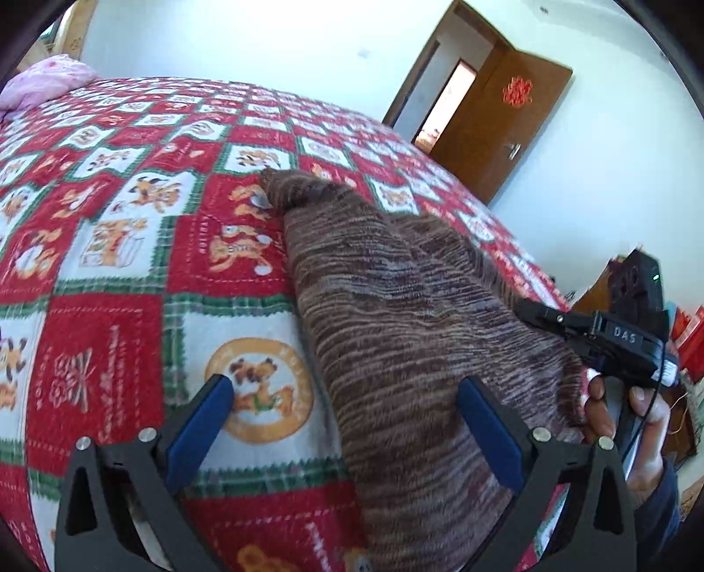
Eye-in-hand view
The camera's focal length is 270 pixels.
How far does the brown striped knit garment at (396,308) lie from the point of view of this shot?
15.2 centimeters

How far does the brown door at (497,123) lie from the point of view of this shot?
175.2 centimeters

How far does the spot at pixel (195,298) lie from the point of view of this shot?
13.7 centimeters

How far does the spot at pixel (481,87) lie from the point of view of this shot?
180.2 centimeters

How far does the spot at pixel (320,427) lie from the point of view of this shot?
12.0 centimeters

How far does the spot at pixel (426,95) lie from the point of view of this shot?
311.7 centimeters

